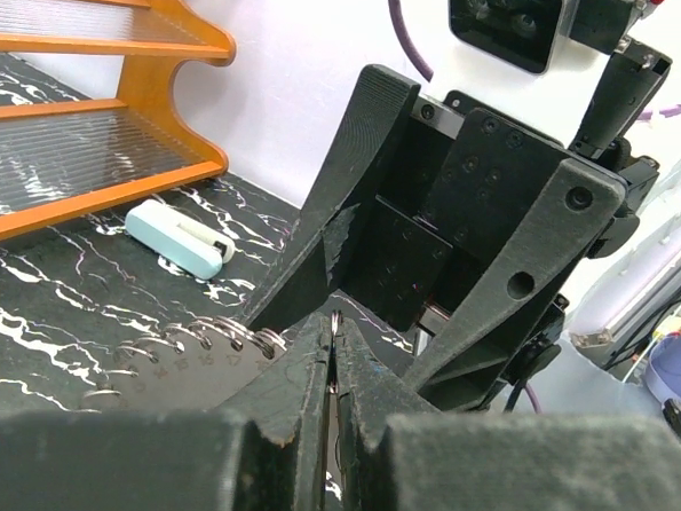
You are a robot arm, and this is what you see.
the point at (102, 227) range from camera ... 48.9cm
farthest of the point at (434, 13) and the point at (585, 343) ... the point at (585, 343)
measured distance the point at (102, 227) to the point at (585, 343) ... 67.3cm
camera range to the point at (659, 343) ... 73.4cm
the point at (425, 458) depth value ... 3.2cm
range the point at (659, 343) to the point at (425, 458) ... 85.5cm
